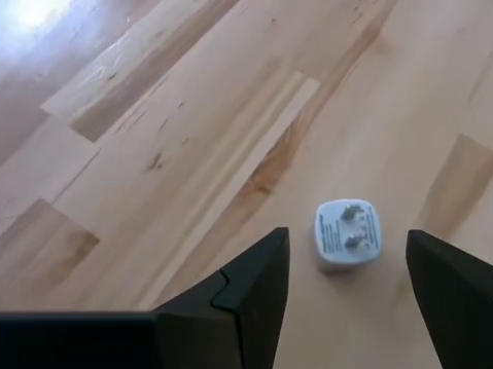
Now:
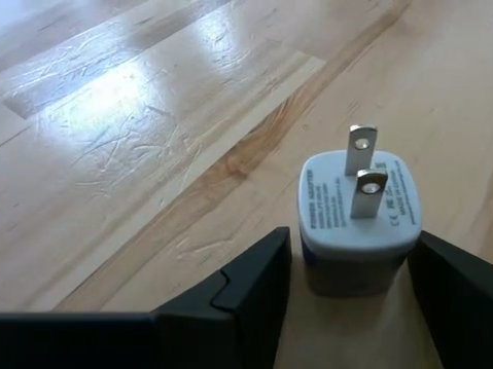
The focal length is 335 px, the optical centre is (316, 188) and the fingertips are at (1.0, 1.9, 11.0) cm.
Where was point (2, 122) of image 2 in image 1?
[75, 148]
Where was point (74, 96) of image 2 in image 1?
[126, 117]
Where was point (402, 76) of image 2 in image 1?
[379, 98]
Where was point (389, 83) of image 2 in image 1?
[368, 105]
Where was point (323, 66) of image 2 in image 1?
[318, 88]
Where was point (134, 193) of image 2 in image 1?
[194, 205]
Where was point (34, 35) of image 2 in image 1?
[66, 49]
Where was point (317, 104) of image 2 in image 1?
[315, 126]
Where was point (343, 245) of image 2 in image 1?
[341, 262]
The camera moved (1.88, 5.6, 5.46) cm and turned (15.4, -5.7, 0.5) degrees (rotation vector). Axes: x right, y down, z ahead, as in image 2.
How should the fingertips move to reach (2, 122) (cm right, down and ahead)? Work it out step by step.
Match in image 1: (75, 148)
Lens distortion: small
Corrected for the turn = (75, 148) rotated by (-15.4, 5.7, -0.5) degrees = (121, 240)
Parallax in x = 121 - 2 = 119 px
Pixels from centre = 121 - 316 = -195 px
Depth = (focal length · move right - pixels from centre · move ahead) / parallax = (335 · 1.88 - (-195) · 5.46) / 119 = (629.8 - (-1064.7)) / 119 = 1694.5 / 119 = 14.2 cm
Right of the camera ≈ -13.5 cm
Down from the camera ≈ -2.8 cm
From the fingertips = (right, down, depth) - fingertips = (-13.5, -2.8, 14.2) - (1.0, 1.9, 11.0) = (-14.5, -4.7, 3.2) cm
Would closing now pinch that exact spot? no
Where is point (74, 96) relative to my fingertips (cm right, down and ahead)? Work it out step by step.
Match in image 1: (126, 117)
Lens distortion: small
Corrected for the turn = (126, 117) rotated by (-15.4, 5.7, -0.5) degrees = (171, 211)
Parallax in y = 211 - 96 = 115 px
Pixels from centre = 211 - 188 = 23 px
Depth = (focal length · move down - pixels from centre · move ahead) / parallax = (335 · 5.6 - 23 · 5.46) / 115 = (1876 - 125.58) / 115 = 1750.42 / 115 = 15.2 cm
Right of the camera ≈ -11.2 cm
Down from the camera ≈ -4.2 cm
From the fingertips = (right, down, depth) - fingertips = (-11.2, -4.2, 15.2) - (1.0, 1.9, 11.0) = (-12.2, -6.1, 4.2) cm
Would closing now pinch that exact spot? no
